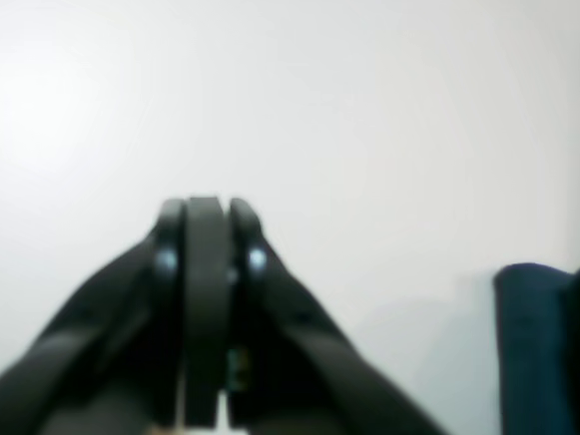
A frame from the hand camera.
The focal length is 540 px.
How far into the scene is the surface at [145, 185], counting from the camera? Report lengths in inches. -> That's 6.7 in.
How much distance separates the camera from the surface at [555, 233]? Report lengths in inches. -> About 9.6 in from the camera.
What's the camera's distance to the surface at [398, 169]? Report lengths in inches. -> Around 8.6 in.
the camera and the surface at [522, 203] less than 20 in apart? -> yep
